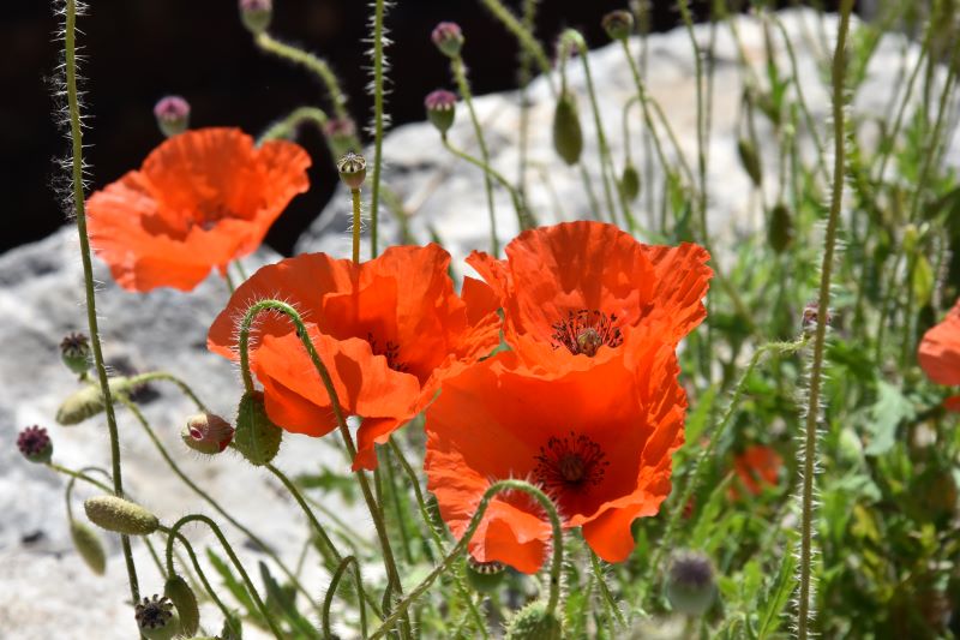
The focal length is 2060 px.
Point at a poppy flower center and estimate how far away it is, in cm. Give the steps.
Pixel: (570, 464)
Endpoints: (533, 471), (607, 460)
Apparent size = √((607 - 533)² + (471 - 460)²) = 75 px
Real size ≈ 1.8 cm
Distance = focal length × real size / apparent size = 2060 × 1.8 / 75 = 49.4 cm
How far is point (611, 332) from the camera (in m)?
0.51
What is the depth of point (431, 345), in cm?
50.5
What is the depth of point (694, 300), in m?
0.49
